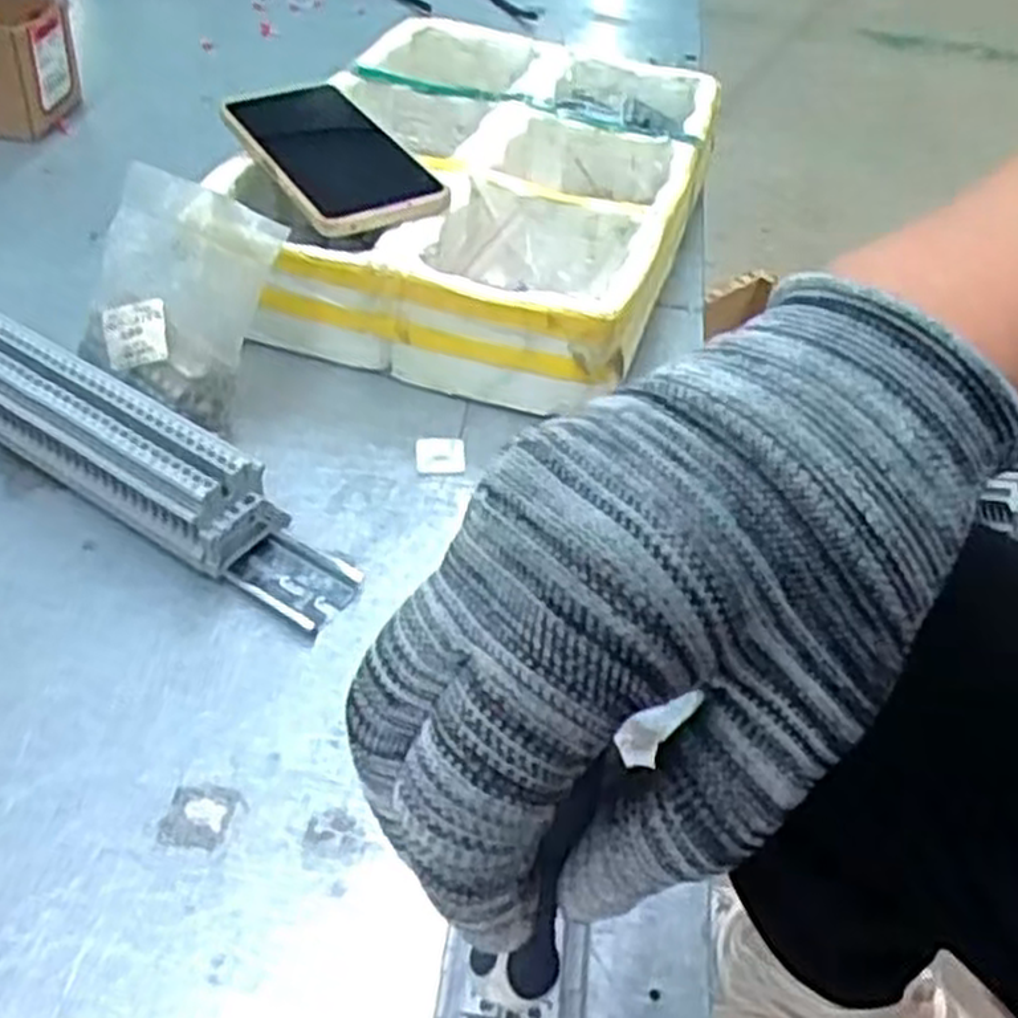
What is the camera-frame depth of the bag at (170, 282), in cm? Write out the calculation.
Opposite edges: (211, 191), (149, 396)
Real size across the line of sight ≈ 10.9 cm
Size in the image = √((211 − 149)² + (396 − 191)²) = 214 px
Focal length ≈ 1020 px
Distance = focal length × real size ÷ size in the image = 1020 × 10.9 ÷ 214 = 52.0 cm
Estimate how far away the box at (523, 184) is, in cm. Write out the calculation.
Opposite edges: (331, 77), (706, 178)
Real size across the line of sight ≈ 25.8 cm
Size in the image = √((706 − 331)² + (178 − 77)²) = 388 px
Distance = focal length × real size ÷ size in the image = 1020 × 25.8 ÷ 388 = 67.8 cm
